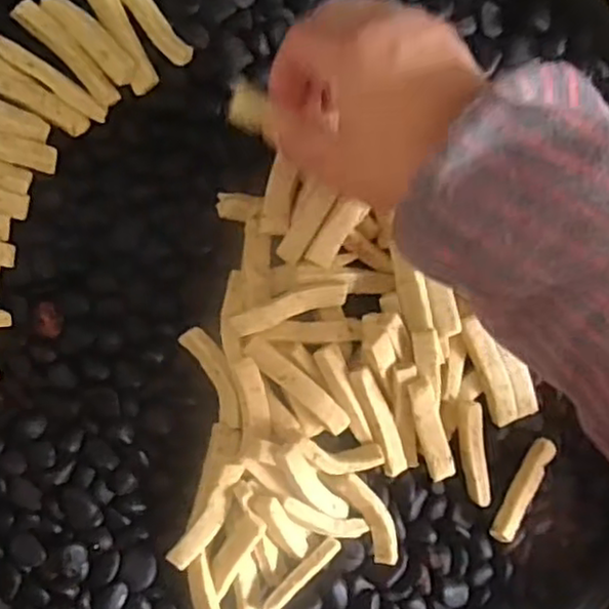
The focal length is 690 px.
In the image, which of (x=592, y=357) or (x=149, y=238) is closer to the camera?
(x=592, y=357)

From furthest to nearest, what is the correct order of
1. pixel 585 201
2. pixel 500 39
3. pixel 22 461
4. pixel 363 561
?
pixel 500 39 → pixel 363 561 → pixel 22 461 → pixel 585 201

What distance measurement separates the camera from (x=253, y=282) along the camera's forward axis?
0.432 m

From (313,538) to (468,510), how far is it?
10.9 cm

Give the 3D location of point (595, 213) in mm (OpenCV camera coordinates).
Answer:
(106, -31, 300)

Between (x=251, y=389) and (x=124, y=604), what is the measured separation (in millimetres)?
158

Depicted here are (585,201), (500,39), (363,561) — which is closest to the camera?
(585,201)

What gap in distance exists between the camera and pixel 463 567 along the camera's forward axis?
474 mm

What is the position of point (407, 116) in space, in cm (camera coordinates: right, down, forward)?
(4.1, -8.0, 34.1)

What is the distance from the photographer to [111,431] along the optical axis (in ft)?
1.333

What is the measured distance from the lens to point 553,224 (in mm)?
306

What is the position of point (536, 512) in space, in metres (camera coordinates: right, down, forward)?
(0.155, 0.146, 0.499)

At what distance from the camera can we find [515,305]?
32.1 cm

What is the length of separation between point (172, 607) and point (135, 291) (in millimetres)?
202

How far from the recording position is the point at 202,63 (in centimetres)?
45.1

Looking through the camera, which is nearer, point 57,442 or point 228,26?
point 57,442

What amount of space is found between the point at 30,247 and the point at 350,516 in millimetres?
260

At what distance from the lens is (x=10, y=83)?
1.312 feet

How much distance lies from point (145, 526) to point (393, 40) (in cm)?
29.4

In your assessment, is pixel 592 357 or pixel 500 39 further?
pixel 500 39

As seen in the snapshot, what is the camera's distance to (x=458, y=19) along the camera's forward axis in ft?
1.679

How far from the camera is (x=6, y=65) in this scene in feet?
1.310

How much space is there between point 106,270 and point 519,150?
0.766 ft
